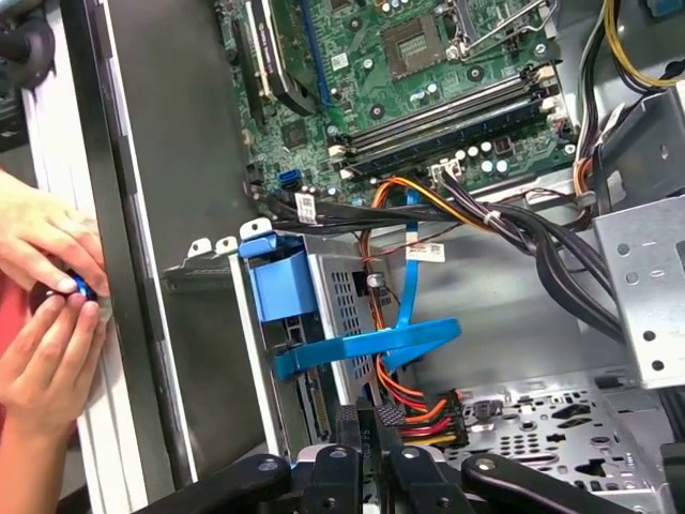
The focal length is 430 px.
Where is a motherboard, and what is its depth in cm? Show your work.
Location: (360, 91)
Opposite edges: (238, 102), (563, 102)
Size in pixels = 563 − 238 = 325 px
True size ≈ 26.1 cm
Depth = focal length × true size ÷ size in pixels = 430 × 26.1 ÷ 325 = 34.5 cm
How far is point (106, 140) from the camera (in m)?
0.218
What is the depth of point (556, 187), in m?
0.291
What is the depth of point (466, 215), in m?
0.252
